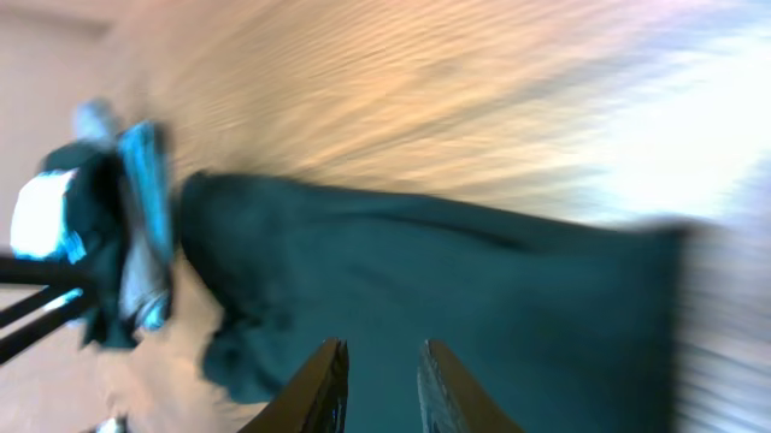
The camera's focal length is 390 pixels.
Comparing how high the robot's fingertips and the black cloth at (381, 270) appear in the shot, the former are lower.
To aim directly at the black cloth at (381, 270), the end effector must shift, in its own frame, down.
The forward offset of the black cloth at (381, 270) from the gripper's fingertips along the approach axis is 0.124 meters.
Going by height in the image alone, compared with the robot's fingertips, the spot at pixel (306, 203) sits higher.
